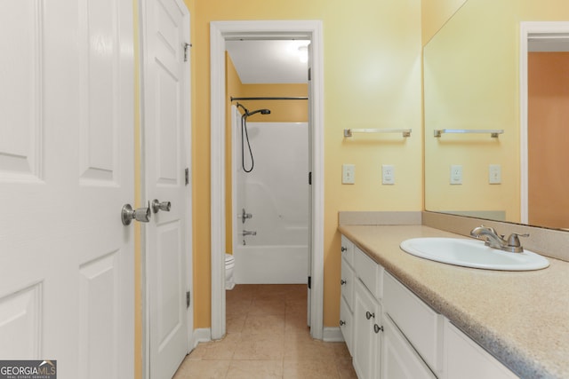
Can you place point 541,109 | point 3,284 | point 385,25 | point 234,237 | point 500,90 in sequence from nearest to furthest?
point 3,284, point 541,109, point 500,90, point 385,25, point 234,237

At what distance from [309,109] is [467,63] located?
2.96 feet

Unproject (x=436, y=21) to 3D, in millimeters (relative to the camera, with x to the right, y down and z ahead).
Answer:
(928, -1029, 1706)

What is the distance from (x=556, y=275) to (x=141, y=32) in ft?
5.47

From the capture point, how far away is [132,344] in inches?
39.6

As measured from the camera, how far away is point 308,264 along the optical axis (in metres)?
1.98

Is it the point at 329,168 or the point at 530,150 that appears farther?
the point at 329,168

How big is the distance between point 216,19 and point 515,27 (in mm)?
1608

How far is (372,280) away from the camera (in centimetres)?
114

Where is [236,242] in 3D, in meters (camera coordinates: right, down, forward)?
(-0.51, 0.57, 3.00)

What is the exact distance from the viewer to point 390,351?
96cm

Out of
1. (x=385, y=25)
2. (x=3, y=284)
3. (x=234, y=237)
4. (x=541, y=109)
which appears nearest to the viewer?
(x=3, y=284)

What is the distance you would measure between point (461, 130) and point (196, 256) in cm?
174

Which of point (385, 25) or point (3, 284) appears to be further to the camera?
point (385, 25)

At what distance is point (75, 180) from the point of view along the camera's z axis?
2.28ft

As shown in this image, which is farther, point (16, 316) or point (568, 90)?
point (568, 90)

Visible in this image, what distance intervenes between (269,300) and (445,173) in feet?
5.79

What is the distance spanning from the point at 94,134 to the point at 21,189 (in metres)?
0.28

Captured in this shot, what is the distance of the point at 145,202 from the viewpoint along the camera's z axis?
1220 millimetres

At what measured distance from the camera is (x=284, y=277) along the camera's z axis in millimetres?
2992

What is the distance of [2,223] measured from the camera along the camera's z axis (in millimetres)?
505

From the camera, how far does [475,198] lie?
1380mm

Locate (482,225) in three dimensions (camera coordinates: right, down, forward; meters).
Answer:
(0.91, 0.16, 1.28)
